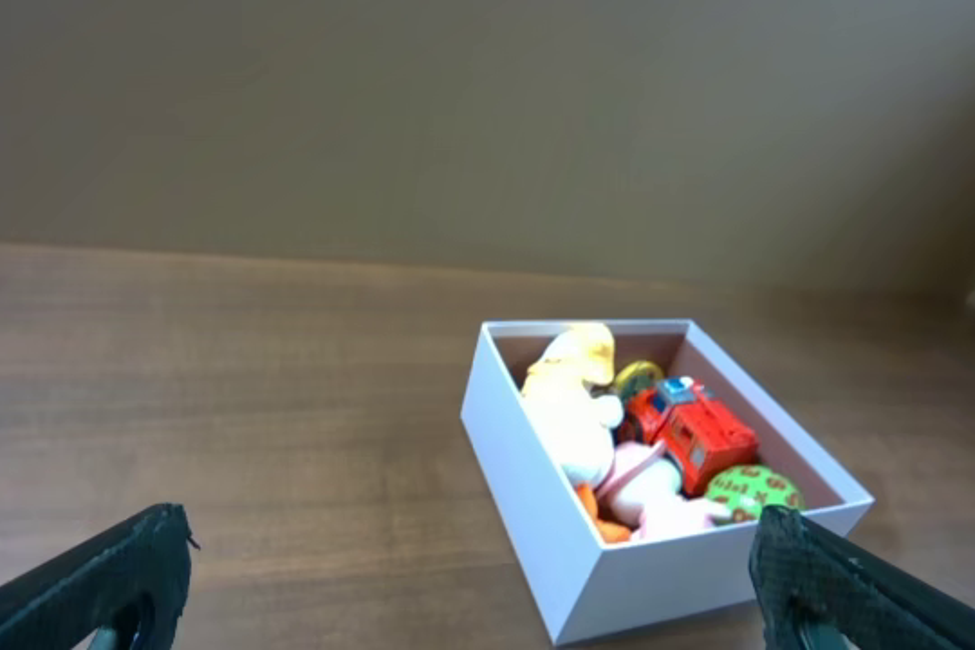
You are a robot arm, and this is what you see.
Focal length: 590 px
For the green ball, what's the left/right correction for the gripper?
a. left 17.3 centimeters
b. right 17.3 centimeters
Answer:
b
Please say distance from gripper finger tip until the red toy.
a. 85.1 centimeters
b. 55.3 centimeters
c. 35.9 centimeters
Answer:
c
